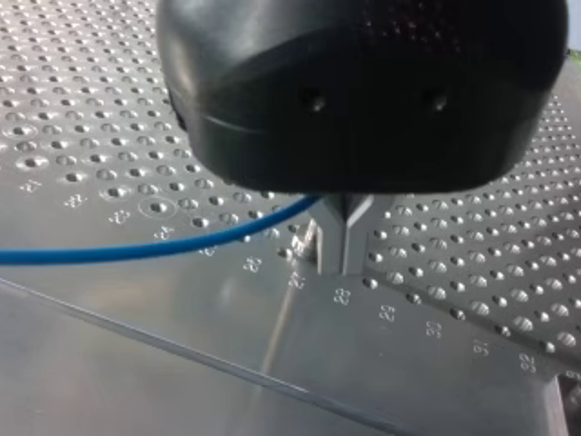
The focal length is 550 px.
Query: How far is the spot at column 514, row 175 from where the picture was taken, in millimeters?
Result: around 369 mm
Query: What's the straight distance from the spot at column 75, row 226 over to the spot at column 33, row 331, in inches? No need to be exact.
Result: around 2 in
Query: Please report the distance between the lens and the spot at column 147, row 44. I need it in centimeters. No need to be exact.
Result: around 40 cm
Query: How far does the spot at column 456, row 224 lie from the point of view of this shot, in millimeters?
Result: around 299 mm
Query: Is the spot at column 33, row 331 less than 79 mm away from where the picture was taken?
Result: no
